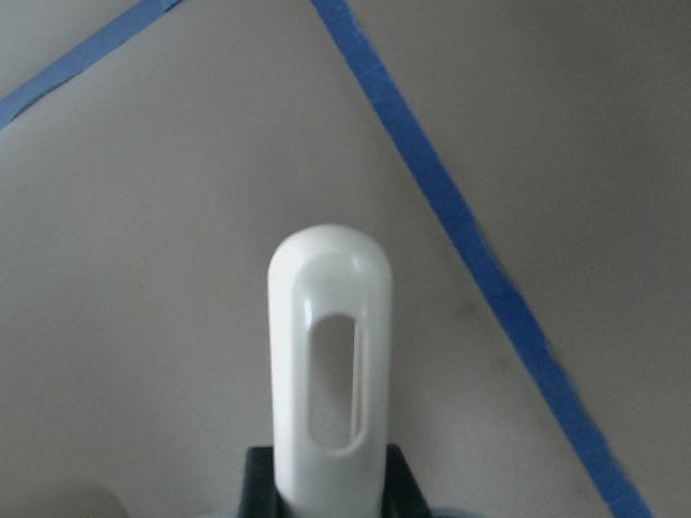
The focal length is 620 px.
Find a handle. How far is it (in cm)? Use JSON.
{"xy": [330, 270], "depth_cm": 12.9}
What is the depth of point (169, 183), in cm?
22.2
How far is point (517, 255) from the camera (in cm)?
19.3
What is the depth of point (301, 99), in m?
0.211
